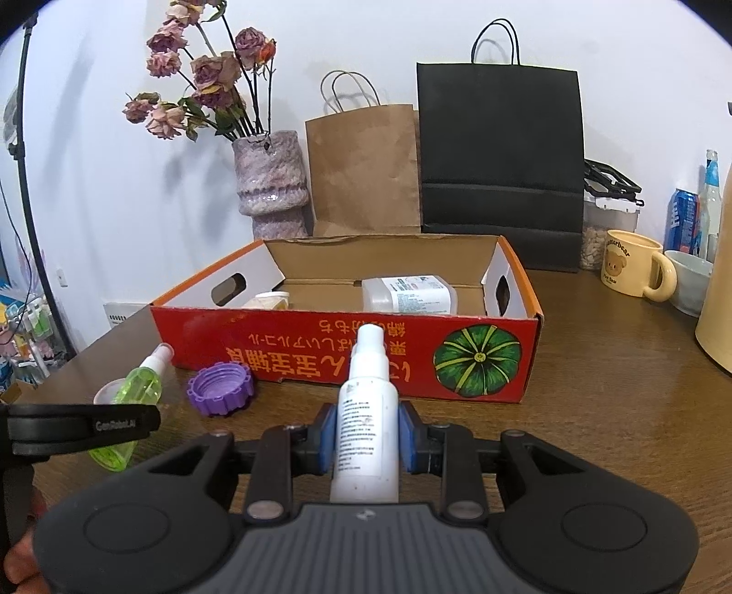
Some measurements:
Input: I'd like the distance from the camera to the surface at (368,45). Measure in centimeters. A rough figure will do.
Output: 46 centimeters
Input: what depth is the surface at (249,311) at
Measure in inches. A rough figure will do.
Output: 9 inches
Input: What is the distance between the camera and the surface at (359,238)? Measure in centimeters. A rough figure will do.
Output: 43 centimeters
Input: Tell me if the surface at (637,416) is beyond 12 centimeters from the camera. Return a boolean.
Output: True
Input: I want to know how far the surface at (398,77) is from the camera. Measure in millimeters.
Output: 485 millimeters
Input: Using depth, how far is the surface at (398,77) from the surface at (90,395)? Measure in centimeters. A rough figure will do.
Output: 67 centimeters
